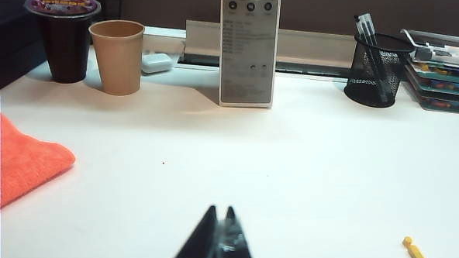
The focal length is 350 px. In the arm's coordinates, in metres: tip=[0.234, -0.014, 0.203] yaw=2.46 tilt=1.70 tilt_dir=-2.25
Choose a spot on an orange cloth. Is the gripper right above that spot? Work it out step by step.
Orange cloth: pixel (27, 159)
Where the gripper would land: below the image
Offset right in the image ≈ -0.212 m
Offset up in the image ≈ 0.228 m
Image right, in the arm's axes = (cos(yaw), sin(yaw)) = (cos(2.46), sin(2.46)) = (-0.777, 0.630)
Image up, in the arm's axes = (-sin(yaw), cos(yaw)) = (-0.630, -0.777)
Move = offset right × image right + offset up × image up = -0.212 × (-0.777, 0.630) + 0.228 × (-0.630, -0.777) = (0.021, -0.311) m
New position = tip + move = (0.234, -0.014) + (0.021, -0.311) = (0.255, -0.325) m
Length of the move = √(0.021² + (-0.311)²) = 0.312 m
Lined up (within 0.02 m)? 0.312 ≥ 0.02, so no
